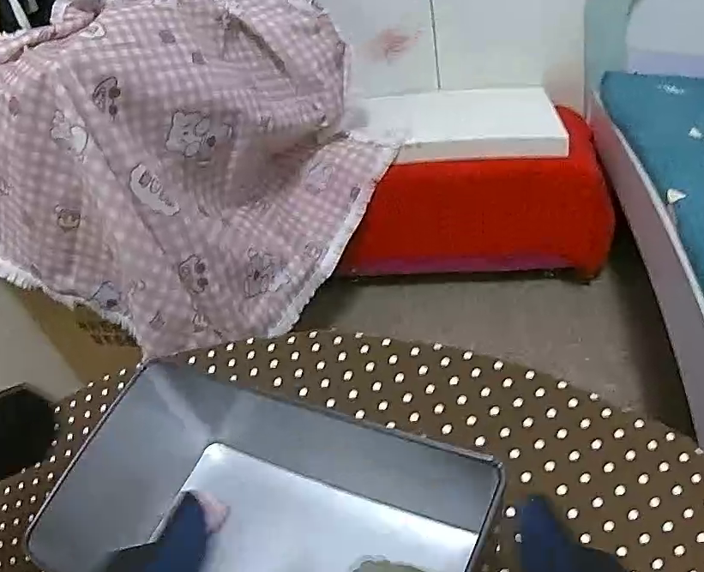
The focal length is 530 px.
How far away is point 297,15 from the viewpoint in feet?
3.123

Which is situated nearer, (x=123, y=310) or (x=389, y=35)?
(x=123, y=310)

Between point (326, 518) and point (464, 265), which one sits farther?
point (464, 265)

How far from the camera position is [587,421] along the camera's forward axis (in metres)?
0.216

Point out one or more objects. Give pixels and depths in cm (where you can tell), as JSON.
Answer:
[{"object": "open silver tin", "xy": [276, 427], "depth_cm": 19.1}, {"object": "small pink trinket", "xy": [213, 514]}, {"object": "red stool", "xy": [473, 208], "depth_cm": 113.2}, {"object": "cloth-draped box", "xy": [158, 167], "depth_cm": 74.8}]

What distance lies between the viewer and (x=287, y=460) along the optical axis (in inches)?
8.40

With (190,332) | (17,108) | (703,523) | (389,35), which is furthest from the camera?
(389,35)

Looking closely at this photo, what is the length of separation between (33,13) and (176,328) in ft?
2.901

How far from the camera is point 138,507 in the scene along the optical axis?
19.7 centimetres

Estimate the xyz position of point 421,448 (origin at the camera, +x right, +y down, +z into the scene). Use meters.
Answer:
(0.021, 0.048, 0.153)

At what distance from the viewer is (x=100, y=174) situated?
0.657 m

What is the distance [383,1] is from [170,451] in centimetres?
124.0

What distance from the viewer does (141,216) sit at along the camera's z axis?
71.1cm

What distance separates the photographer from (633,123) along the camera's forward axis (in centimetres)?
97.8

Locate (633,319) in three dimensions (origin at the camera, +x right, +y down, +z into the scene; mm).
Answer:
(664, 61, 1130)

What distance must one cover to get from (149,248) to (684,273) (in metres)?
0.797

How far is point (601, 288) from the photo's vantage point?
3.990 ft

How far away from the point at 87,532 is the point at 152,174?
2.069ft
